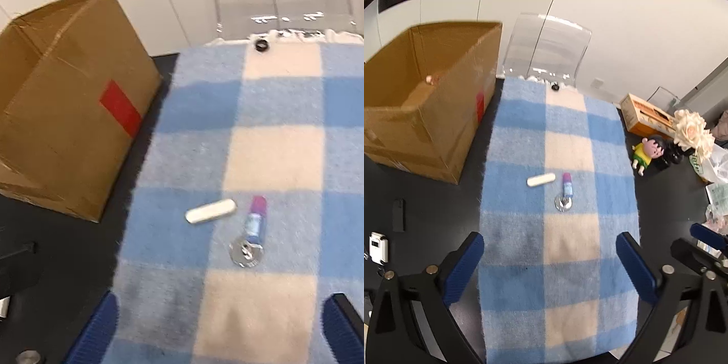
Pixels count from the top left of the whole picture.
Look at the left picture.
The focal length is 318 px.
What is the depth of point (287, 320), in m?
0.323
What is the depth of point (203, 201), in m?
0.406
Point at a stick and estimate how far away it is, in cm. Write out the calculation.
Location: (210, 211)
Opposite edges: (185, 219), (236, 204)
Span in the image = √((236 − 185)² + (219 − 204)²) = 53 px
Real span ≈ 6.6 cm
Depth = focal length × real span ÷ span in the image = 318 × 6.6 ÷ 53 = 39.6 cm
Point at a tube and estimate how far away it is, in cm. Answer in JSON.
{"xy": [255, 220], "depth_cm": 36.2}
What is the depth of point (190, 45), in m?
1.323
